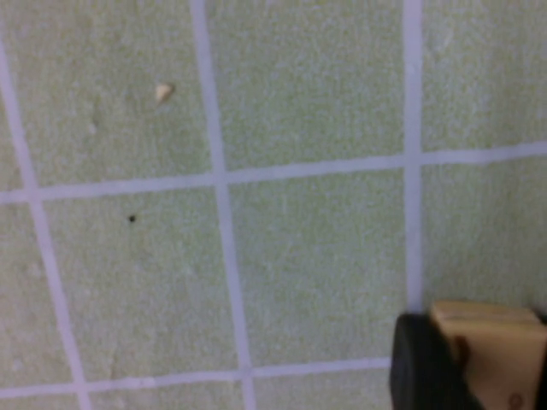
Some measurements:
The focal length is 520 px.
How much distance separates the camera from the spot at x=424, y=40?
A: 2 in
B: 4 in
B: 4 in
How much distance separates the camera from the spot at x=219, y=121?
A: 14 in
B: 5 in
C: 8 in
B: 5 in
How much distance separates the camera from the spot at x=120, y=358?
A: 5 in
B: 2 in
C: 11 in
A: 5 in
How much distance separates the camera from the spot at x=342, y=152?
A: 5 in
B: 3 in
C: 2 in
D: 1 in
A: 5 in
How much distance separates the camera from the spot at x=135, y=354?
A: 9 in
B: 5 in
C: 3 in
B: 5 in
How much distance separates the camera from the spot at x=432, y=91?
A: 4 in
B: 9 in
A: 4 in
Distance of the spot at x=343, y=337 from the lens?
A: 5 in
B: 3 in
A: 5 in
